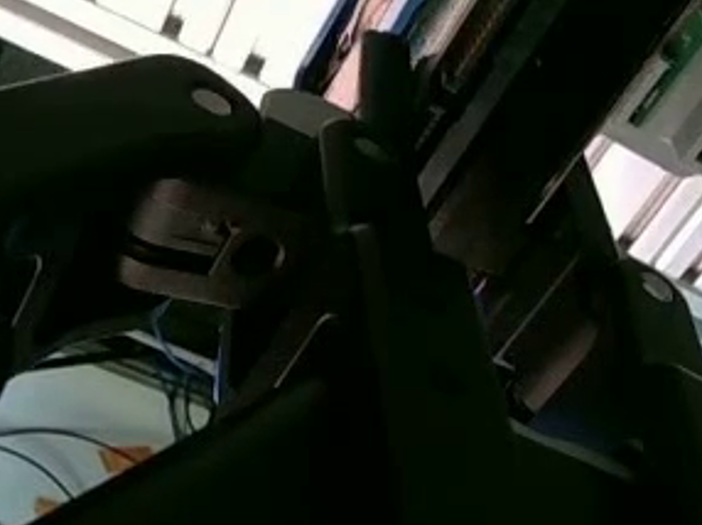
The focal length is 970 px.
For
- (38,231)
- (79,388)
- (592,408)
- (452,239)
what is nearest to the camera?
(38,231)

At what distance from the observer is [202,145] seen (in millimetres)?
106

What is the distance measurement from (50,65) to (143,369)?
0.45 m

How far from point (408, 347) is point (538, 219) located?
0.06 meters

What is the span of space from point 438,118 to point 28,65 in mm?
1316

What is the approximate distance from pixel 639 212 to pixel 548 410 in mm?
359

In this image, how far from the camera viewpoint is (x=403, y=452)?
7.7cm

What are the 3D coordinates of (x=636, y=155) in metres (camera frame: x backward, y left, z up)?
(-0.443, -0.133, 0.049)

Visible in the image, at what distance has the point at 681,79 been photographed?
0.39 meters

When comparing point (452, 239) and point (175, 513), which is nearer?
point (175, 513)

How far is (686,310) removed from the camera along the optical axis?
127 millimetres

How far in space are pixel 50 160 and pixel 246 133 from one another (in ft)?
0.08

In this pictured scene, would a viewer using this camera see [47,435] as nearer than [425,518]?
No

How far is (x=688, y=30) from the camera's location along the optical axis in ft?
1.28

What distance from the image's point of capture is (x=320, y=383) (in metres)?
0.09

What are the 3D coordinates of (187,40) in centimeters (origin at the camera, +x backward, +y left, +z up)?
(-43.6, 7.3, 10.0)

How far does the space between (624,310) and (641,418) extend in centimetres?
2.1

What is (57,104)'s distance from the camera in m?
0.10

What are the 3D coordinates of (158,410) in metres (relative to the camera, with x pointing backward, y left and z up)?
(-1.468, 0.285, -0.219)

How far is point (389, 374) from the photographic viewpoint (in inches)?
3.31

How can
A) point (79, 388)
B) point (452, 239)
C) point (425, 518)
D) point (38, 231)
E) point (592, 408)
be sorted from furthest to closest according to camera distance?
point (79, 388)
point (452, 239)
point (592, 408)
point (38, 231)
point (425, 518)

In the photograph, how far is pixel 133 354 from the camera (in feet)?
4.63
